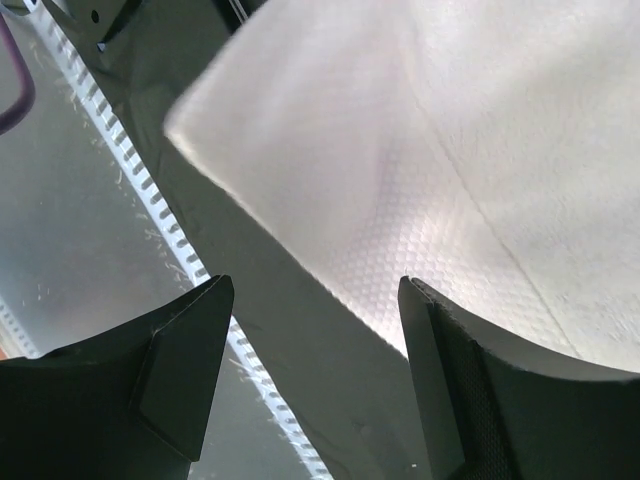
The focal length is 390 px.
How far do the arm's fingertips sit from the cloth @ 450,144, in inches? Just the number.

3.1

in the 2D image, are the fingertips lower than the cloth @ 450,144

yes

